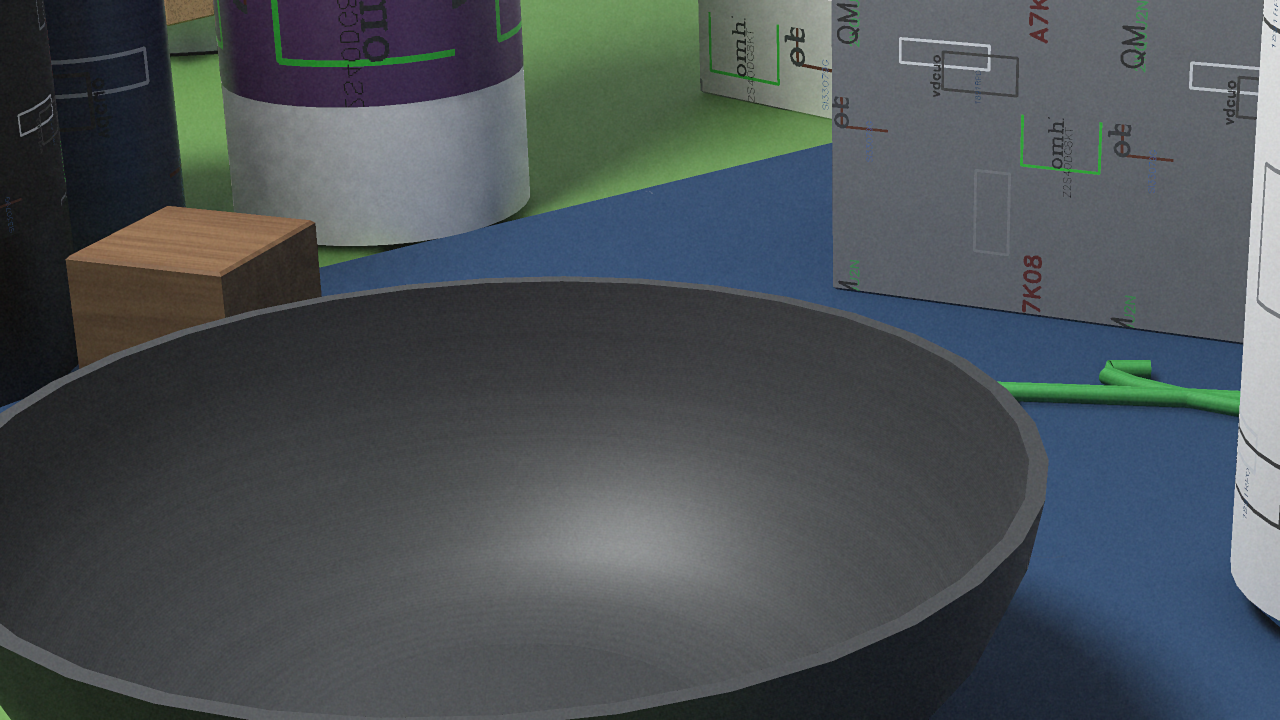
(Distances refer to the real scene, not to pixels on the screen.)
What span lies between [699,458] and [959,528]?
67 mm

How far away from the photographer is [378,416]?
0.46 m

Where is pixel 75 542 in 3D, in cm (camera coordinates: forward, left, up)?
(41.3, 9.7, -3.2)

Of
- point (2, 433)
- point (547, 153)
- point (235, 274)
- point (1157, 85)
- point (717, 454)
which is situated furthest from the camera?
point (547, 153)

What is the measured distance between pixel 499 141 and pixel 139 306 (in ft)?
0.56

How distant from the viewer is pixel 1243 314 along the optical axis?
573 millimetres

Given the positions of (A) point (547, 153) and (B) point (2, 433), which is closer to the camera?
(B) point (2, 433)

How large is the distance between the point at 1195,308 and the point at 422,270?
0.677 ft

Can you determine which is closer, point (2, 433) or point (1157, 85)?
point (2, 433)

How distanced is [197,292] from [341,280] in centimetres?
11.8

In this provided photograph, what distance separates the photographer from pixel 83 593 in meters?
0.41

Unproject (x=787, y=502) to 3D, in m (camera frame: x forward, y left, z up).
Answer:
(0.441, -0.027, -0.026)

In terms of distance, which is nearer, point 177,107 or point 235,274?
point 235,274

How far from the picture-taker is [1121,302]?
23.09 inches

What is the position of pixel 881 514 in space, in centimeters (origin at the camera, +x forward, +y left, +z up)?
(42.4, -4.3, -2.7)

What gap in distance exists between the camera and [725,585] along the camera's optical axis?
0.44 m

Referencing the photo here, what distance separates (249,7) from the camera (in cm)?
65.9

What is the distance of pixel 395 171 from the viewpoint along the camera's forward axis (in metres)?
0.67

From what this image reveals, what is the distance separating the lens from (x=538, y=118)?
804mm

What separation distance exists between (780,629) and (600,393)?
0.214 ft

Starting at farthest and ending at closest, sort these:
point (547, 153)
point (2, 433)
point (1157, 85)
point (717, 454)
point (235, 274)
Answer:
1. point (547, 153)
2. point (1157, 85)
3. point (235, 274)
4. point (717, 454)
5. point (2, 433)

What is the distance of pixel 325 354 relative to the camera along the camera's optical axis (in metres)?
0.46

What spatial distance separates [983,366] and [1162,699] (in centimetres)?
16.3
